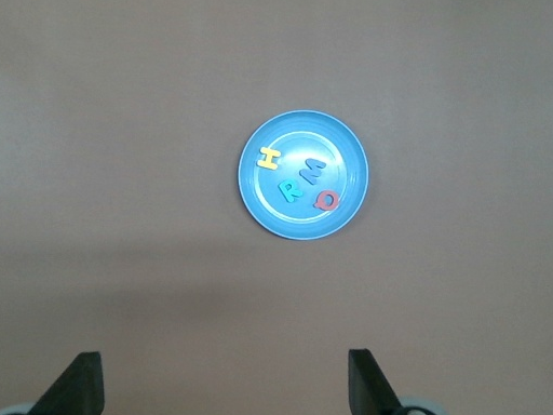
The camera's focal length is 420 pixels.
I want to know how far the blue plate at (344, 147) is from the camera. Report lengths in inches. Around 25.7 inches.
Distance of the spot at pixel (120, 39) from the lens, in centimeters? Around 64.0 centimeters.
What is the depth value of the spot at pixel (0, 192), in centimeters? Around 64.8 centimeters.
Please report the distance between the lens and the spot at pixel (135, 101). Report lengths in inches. Around 25.5 inches.
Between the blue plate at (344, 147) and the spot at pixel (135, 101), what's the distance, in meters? Around 0.335 meters.
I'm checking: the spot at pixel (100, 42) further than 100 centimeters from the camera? No.
